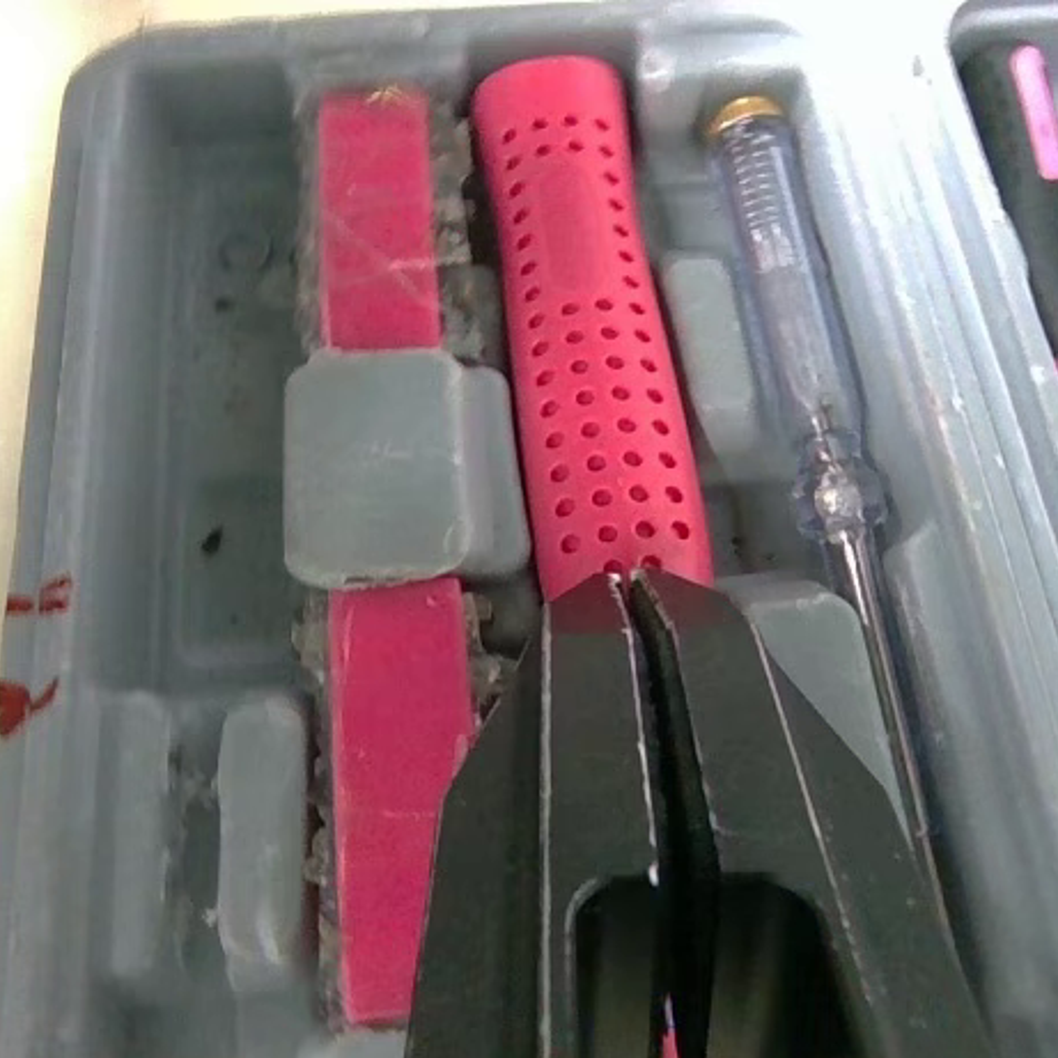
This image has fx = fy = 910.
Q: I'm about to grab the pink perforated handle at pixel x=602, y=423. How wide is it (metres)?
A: 0.019 metres
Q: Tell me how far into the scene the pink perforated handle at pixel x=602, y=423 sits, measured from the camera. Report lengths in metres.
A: 0.112 metres
